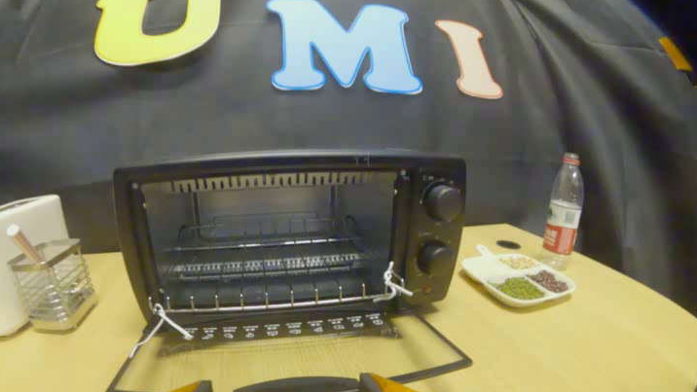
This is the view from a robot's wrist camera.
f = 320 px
distant one of point (57, 189), point (497, 118): Point (497, 118)
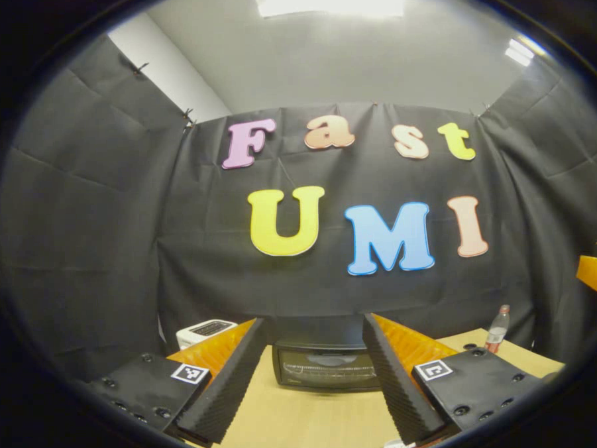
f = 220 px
distant one of the black electric oven near (325, 365), point (175, 87): Point (175, 87)
